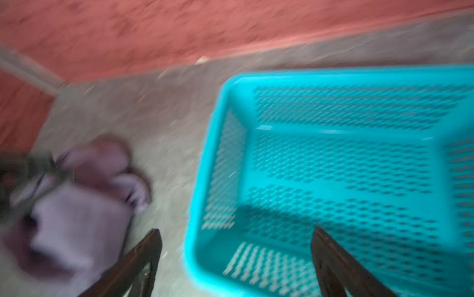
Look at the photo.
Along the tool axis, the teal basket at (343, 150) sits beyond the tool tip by 19.1 cm.
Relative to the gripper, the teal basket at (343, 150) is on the right.
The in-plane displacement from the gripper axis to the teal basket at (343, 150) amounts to 18.6 cm to the right and 4.6 cm down.
